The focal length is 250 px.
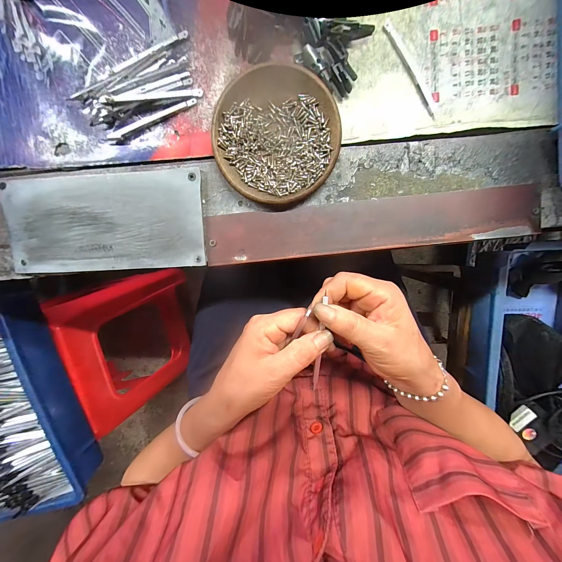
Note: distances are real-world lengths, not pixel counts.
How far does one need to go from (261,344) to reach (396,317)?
115 millimetres

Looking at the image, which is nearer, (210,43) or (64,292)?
(210,43)

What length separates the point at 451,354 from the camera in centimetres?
47.5

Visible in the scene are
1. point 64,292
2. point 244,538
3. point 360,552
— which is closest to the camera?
point 360,552

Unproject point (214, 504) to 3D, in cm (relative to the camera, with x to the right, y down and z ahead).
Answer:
(-4.9, 16.5, 18.3)

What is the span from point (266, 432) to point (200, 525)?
9.2 cm

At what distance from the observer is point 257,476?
20.6 cm

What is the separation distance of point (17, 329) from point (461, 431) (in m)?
0.618

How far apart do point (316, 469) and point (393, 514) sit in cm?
7.0

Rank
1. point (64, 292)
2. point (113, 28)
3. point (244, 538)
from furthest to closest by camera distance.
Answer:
point (64, 292) > point (113, 28) > point (244, 538)

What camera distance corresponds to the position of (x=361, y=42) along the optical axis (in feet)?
0.741

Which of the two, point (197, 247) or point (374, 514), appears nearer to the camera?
point (374, 514)

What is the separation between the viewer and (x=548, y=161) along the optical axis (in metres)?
0.232

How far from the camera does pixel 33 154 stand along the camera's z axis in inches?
9.68

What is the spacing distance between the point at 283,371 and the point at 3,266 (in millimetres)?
314

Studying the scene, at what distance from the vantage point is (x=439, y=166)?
0.780ft

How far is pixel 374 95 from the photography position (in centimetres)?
23.1

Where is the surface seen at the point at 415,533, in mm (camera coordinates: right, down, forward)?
(94, 175, 172)

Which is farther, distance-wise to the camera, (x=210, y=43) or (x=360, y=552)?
(x=210, y=43)

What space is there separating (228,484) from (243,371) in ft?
0.282

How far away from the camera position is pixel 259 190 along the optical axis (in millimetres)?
235

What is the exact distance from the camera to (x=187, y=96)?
0.769 ft

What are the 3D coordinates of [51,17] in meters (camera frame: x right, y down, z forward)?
(-0.212, -0.244, 0.228)
